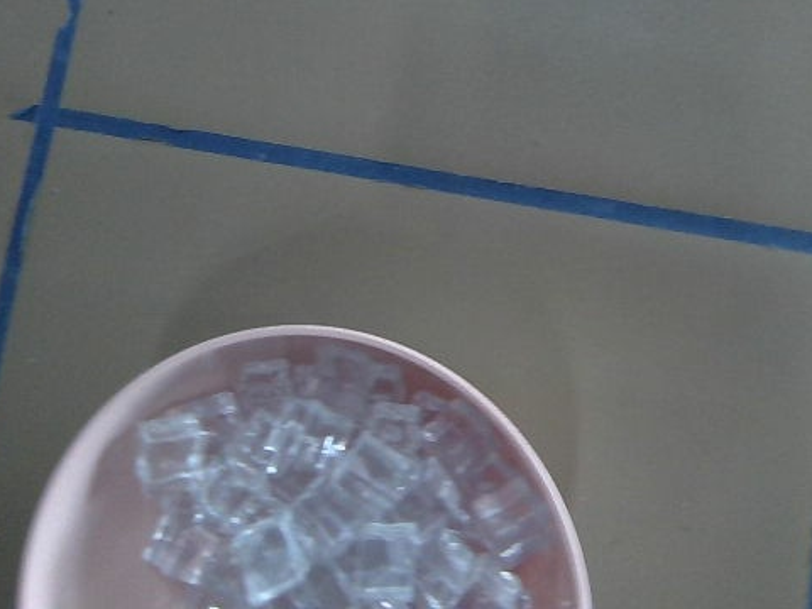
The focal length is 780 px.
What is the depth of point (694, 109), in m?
0.380
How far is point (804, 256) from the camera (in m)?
0.370
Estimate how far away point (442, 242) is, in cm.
38.1
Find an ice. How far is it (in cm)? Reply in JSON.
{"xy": [269, 557], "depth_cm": 28.7}
